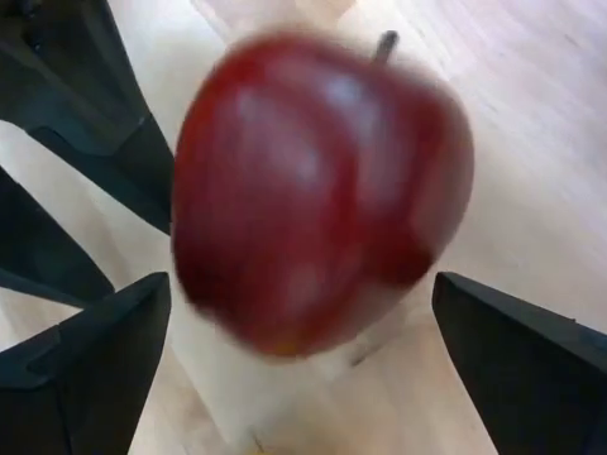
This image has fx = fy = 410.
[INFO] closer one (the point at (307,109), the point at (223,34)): the point at (307,109)
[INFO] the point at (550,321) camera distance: 8 cm
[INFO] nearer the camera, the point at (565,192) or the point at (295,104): the point at (295,104)
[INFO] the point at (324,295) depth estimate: 8 cm
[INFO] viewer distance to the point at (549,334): 8 cm
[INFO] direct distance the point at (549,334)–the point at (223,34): 15 cm
